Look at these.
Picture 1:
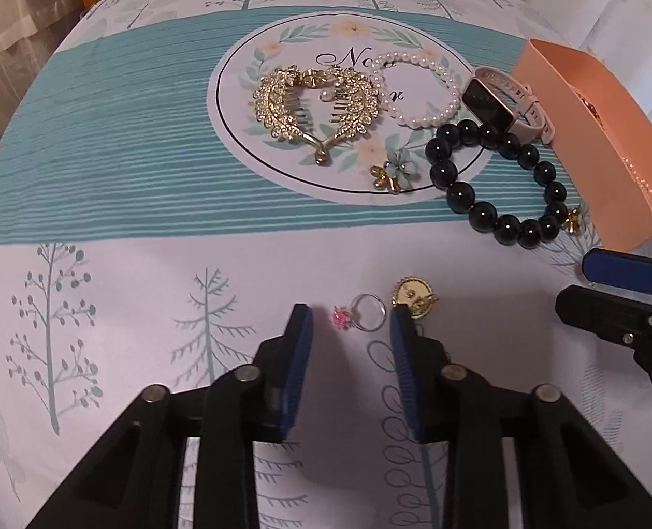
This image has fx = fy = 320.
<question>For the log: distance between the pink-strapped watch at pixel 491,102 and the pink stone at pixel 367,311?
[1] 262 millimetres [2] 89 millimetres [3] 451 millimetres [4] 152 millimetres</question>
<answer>4</answer>
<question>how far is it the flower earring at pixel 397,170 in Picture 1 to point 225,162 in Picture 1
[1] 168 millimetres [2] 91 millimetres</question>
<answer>2</answer>
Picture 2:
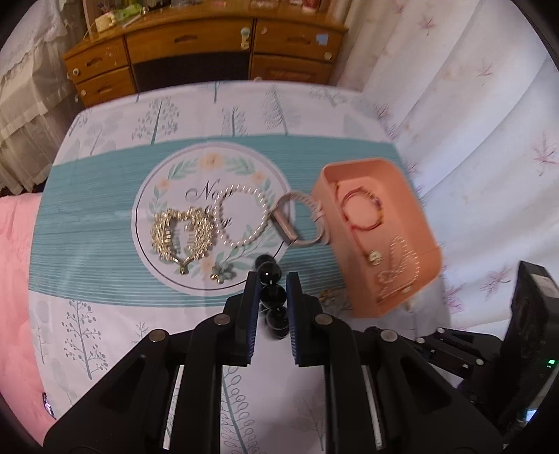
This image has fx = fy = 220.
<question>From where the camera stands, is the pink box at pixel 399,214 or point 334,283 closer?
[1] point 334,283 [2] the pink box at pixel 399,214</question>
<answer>1</answer>
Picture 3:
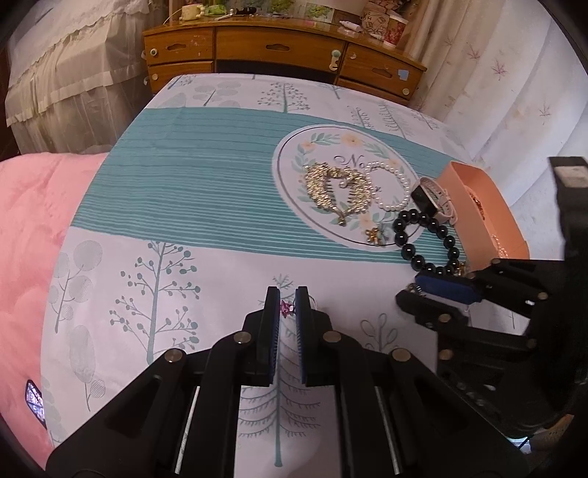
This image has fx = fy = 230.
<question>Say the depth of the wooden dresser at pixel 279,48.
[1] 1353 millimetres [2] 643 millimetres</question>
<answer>2</answer>
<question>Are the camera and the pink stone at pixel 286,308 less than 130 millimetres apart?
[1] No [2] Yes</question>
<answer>1</answer>
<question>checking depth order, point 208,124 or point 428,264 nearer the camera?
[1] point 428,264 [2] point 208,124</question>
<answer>1</answer>
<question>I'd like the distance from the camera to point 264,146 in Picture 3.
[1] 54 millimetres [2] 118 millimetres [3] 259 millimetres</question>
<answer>3</answer>
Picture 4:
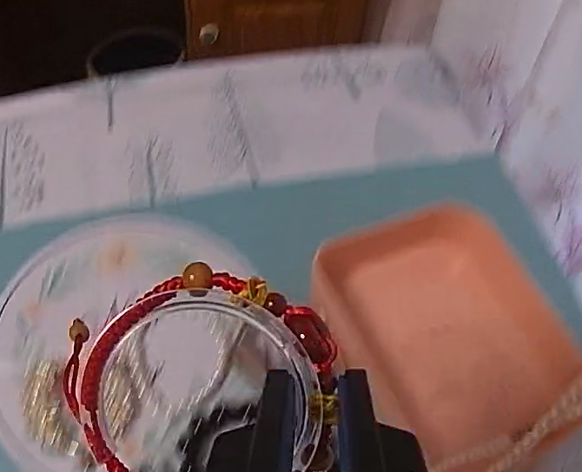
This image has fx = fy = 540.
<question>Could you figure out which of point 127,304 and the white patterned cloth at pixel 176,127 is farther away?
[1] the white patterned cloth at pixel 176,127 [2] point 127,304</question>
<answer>1</answer>
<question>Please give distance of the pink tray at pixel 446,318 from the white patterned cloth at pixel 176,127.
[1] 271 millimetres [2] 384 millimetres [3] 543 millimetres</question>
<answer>1</answer>
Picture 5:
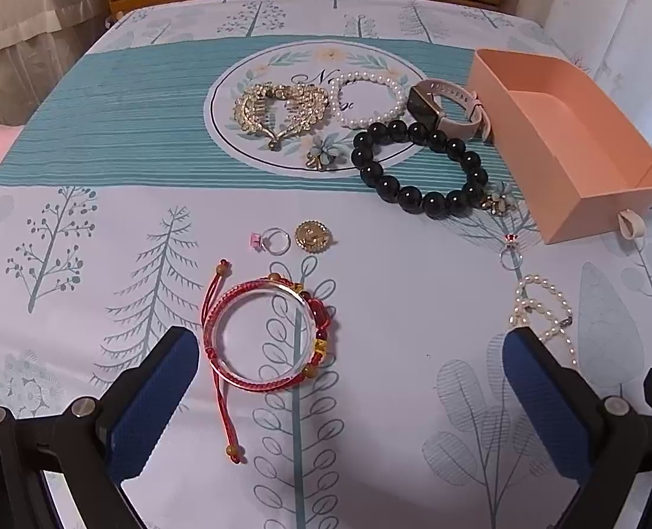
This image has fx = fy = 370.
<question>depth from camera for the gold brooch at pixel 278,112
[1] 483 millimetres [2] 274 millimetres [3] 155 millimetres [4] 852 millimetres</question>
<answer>2</answer>
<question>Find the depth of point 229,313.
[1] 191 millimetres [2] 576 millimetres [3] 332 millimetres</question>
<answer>1</answer>
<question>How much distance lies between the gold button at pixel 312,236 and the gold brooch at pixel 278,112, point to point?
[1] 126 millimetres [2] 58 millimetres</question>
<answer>1</answer>
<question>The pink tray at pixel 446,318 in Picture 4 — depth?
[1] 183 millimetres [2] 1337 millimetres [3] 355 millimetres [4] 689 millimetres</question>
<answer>3</answer>
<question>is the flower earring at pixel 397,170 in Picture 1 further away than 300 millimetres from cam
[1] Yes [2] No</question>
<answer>2</answer>
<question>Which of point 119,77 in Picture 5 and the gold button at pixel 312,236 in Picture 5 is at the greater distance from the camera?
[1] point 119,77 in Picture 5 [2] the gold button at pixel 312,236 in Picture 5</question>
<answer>1</answer>
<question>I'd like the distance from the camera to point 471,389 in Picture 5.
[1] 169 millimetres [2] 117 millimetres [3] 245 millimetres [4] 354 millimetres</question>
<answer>1</answer>
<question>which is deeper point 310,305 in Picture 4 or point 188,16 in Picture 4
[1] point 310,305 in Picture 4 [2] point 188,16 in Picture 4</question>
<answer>2</answer>
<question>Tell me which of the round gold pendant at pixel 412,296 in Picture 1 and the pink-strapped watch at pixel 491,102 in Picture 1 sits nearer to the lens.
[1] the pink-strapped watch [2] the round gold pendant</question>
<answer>2</answer>
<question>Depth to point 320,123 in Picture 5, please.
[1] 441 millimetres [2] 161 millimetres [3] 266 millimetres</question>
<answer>3</answer>
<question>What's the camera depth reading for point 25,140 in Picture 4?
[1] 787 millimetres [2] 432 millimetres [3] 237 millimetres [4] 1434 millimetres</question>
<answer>2</answer>
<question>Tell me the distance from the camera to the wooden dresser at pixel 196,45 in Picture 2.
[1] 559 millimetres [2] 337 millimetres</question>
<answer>1</answer>
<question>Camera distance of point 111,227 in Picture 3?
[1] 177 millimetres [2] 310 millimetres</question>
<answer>1</answer>
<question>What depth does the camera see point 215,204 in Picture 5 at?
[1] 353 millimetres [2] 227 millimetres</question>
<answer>2</answer>
